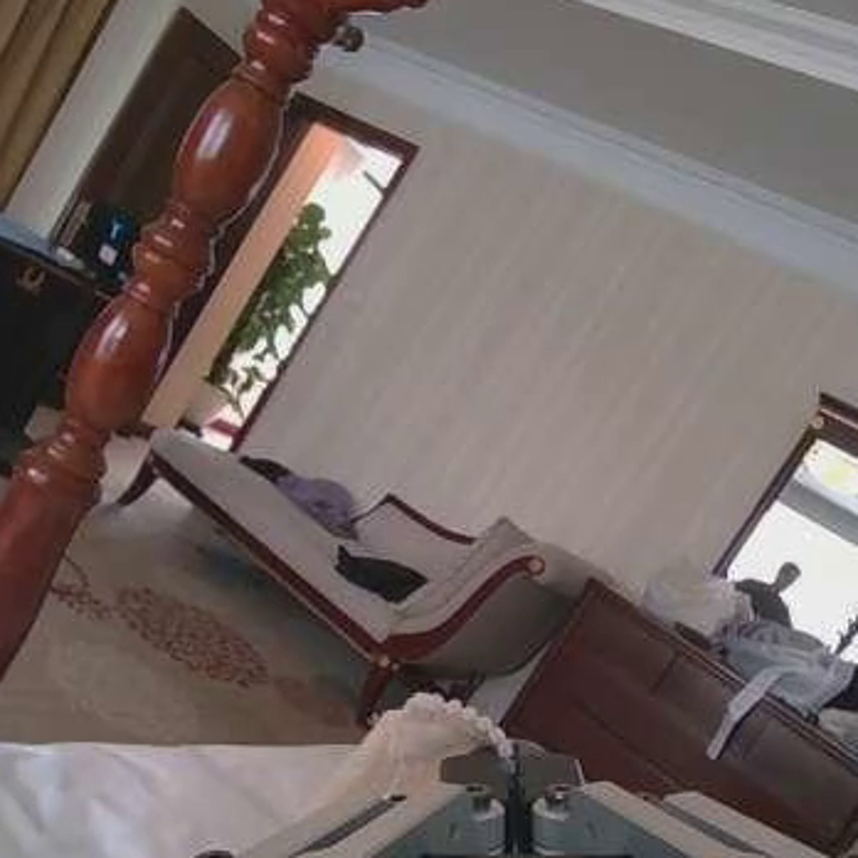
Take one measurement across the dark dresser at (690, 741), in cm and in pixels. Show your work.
Real size: about 113.0 cm
Edges: (550, 654), (851, 842)
Size in pixels = sqrt((851 - 550)^2 + (842 - 654)^2) = 355 px
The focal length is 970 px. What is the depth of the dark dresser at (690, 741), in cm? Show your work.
Depth = focal length * real size / size in pixels = 970 * 113.0 / 355 = 308.8 cm
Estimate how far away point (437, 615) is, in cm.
339.0
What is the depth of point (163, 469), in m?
4.121
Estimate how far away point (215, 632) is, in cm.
343.8
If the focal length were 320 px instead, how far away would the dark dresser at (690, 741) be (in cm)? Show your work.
Depth = focal length * real size / size in pixels = 320 * 113.0 / 355 = 101.9 cm
